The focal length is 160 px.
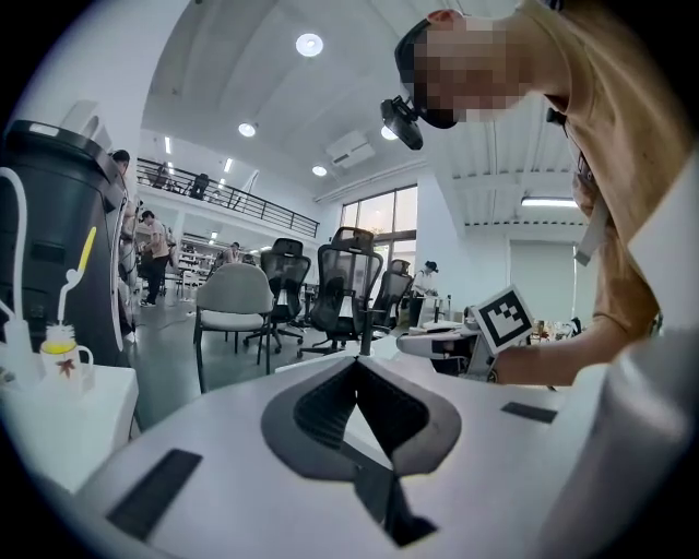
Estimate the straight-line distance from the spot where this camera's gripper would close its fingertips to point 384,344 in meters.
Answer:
0.76

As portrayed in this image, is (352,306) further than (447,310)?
No

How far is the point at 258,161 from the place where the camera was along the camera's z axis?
4.46m

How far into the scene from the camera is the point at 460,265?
11.530 feet

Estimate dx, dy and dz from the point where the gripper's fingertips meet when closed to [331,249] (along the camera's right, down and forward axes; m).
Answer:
(-0.158, -0.256, 1.071)

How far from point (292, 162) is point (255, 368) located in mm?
6640

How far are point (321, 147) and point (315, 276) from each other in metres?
4.38

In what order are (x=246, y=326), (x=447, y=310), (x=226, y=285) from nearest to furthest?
(x=226, y=285) < (x=246, y=326) < (x=447, y=310)

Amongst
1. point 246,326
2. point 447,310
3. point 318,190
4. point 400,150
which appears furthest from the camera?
point 318,190

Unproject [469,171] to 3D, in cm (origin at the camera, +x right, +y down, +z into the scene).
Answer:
(169.2, -152.7, 183.7)

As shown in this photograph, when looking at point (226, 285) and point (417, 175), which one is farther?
point (417, 175)

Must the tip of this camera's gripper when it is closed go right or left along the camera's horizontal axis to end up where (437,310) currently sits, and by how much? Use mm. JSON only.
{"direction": "right", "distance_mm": 897}

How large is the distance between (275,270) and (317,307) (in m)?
0.63

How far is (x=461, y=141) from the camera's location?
1.39 metres

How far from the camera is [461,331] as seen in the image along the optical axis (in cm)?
19.2

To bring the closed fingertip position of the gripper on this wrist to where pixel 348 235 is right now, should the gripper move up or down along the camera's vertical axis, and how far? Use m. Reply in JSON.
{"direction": "up", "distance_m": 0.362}

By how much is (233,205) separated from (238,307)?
18.182 feet

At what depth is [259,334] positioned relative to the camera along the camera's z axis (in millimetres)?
1619

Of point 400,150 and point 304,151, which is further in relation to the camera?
point 304,151

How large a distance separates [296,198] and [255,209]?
5.417ft

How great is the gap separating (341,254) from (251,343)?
1351 mm

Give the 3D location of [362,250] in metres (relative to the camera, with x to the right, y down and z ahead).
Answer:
(0.074, -0.199, 1.209)

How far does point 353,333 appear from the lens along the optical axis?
120.3cm

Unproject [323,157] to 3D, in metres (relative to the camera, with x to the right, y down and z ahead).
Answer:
(-0.982, -4.162, 4.935)

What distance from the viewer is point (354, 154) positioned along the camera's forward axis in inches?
170.84

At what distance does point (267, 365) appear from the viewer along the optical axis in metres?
0.99

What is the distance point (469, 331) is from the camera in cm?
18.1
